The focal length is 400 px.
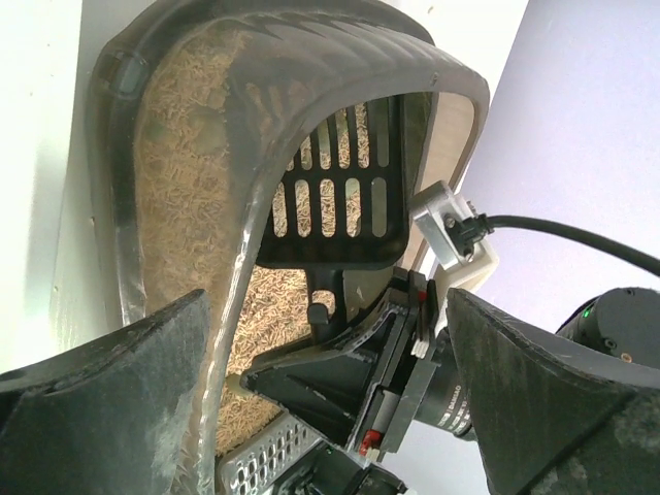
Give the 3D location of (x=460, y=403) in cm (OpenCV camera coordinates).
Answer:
(6.7, 8.2, 20.9)

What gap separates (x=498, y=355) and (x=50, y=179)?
0.13m

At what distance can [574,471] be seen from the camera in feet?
0.24

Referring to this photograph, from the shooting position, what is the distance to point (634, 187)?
58.8 cm

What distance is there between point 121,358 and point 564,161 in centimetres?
70.7

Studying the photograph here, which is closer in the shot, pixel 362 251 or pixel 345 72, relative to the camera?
pixel 345 72

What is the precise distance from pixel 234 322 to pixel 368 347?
82mm

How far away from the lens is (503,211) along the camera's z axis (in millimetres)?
699

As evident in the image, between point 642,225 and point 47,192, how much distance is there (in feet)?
2.37

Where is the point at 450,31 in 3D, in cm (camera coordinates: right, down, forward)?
(12.1, -22.5, 41.3)

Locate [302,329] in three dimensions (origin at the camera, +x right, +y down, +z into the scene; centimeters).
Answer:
(-2.8, 7.4, 36.9)

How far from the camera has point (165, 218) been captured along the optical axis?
0.502 ft

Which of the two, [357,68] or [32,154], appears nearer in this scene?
[32,154]

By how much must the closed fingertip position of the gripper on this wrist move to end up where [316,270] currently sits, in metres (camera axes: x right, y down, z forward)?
(-0.007, -0.006, 0.080)

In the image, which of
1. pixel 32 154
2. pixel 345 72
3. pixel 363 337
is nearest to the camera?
pixel 32 154

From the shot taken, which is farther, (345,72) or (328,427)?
(328,427)

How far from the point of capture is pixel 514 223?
0.598 ft

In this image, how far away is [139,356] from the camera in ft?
0.32

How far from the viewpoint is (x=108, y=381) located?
83 mm

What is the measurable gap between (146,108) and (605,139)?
67.4cm

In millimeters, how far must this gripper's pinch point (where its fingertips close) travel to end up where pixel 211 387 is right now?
77

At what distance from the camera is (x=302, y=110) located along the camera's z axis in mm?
132

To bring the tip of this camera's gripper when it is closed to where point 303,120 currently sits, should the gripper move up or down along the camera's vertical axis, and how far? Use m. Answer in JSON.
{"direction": "up", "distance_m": 0.061}

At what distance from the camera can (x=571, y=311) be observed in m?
0.66

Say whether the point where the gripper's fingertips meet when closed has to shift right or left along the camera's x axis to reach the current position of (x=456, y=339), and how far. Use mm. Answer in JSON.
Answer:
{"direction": "right", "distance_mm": 45}

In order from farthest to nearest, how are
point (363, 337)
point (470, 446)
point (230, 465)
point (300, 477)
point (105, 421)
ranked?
1. point (470, 446)
2. point (300, 477)
3. point (230, 465)
4. point (363, 337)
5. point (105, 421)

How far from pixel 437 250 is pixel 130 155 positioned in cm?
14.2
